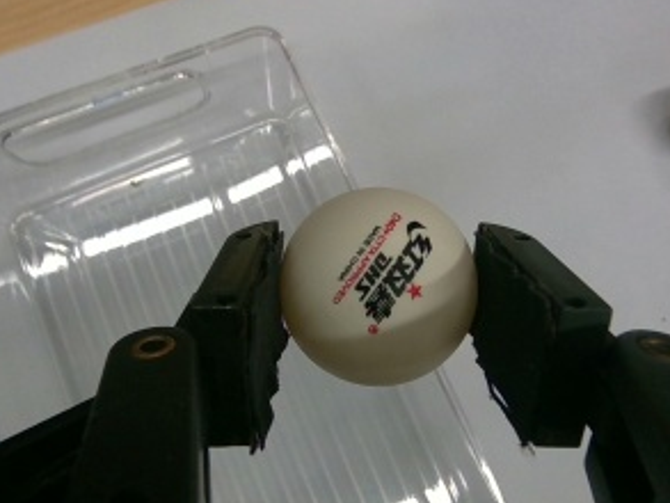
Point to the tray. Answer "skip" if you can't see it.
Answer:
(76,168)
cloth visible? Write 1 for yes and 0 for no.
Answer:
0
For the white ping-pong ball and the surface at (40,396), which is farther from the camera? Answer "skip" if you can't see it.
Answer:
That would be the surface at (40,396).
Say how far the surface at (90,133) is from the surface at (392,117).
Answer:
My estimate is 0.157 m.
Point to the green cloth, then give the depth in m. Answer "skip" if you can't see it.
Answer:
skip
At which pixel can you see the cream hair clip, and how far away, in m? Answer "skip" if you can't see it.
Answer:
skip
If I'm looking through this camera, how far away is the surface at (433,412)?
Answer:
I'd estimate 0.242 m.
